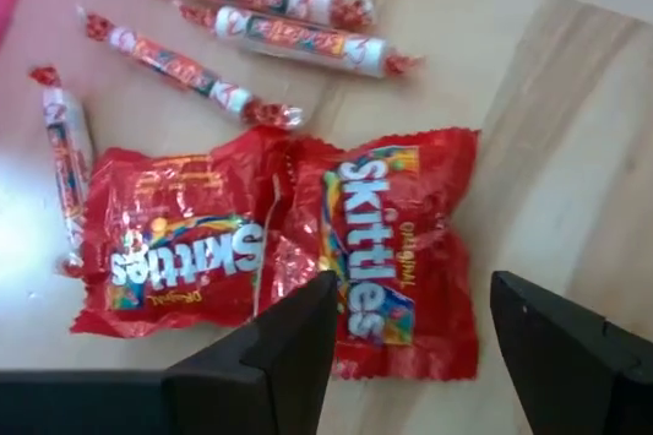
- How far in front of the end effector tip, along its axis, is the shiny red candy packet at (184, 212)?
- 2.5 centimetres
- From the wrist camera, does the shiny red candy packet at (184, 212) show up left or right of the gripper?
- left
